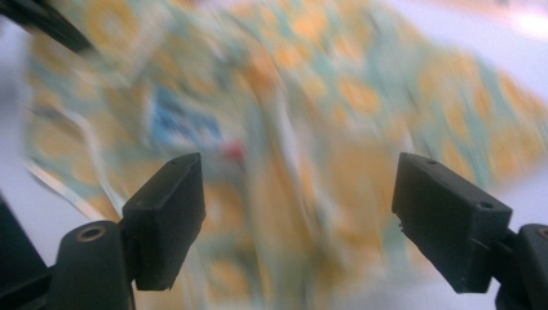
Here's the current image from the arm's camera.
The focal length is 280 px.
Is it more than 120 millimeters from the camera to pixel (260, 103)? yep
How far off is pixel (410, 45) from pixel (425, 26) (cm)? Around 11.5 centimeters.
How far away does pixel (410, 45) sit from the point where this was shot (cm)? Somewhere near 26.6 centimeters.
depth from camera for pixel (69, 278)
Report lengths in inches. Estimated at 2.0 inches.
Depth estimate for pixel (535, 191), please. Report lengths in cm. It's roughly 21.3 centimeters from the lens.
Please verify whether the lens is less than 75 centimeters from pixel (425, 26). yep
